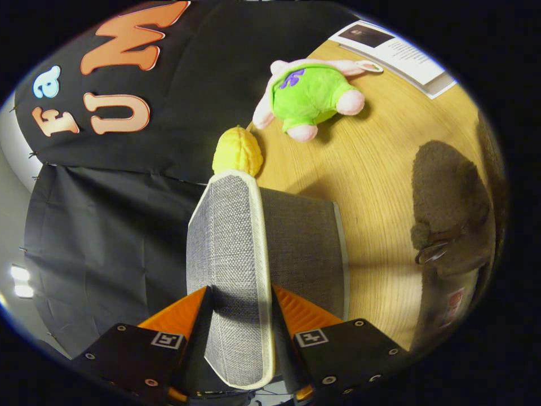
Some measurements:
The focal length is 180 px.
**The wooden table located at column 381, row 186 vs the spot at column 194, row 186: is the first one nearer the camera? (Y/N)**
Y

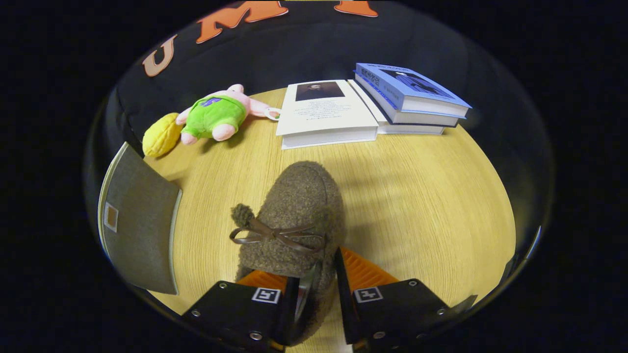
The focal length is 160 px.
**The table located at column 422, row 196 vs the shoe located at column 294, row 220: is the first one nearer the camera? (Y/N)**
N

